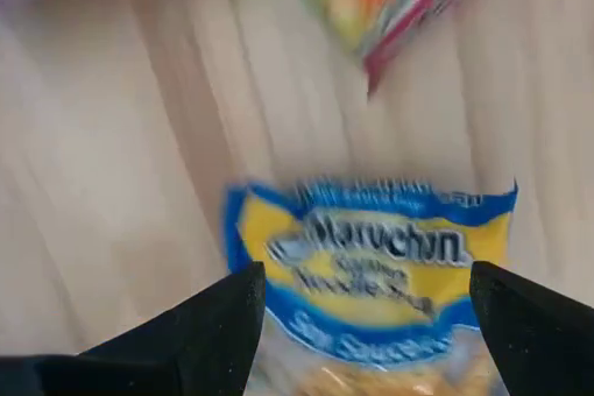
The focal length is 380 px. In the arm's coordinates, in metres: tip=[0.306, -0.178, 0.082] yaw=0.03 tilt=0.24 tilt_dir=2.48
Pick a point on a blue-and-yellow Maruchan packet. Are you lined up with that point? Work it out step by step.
Blue-and-yellow Maruchan packet: at (367, 245)
Spot straight below the gripper: (387, 221)
Error right in the picture ≈ -0.008 m
Error up in the picture ≈ -0.012 m
Picture right, in the arm's axes = (cos(yaw), sin(yaw)) = (cos(0.03), sin(0.03)) = (1.000, 0.030)
Picture up, in the arm's axes = (-sin(yaw), cos(yaw)) = (-0.030, 1.000)
Move = error right × picture right + error up × picture up = -0.008 × (1.000, 0.030) + (-0.012) × (-0.030, 1.000) = (-0.008, -0.012) m
Goal = tip + move = (0.306, -0.178) + (-0.008, -0.012) = (0.298, -0.190) m
Length of the move = √((-0.008)² + (-0.012)²) = 0.014 m
Lined up (within 0.02 m)? 0.014 < 0.02, so yes
